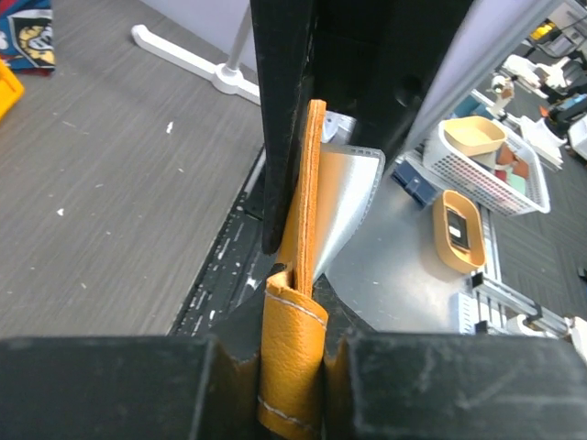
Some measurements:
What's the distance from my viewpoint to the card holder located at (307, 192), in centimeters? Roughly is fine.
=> approximately 10 centimeters
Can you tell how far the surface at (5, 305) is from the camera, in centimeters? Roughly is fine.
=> approximately 43 centimeters
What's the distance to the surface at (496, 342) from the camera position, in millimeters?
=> approximately 33 millimeters
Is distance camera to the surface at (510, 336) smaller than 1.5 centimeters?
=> no
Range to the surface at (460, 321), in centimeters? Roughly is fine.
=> approximately 74 centimeters
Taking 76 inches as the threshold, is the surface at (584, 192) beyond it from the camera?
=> yes
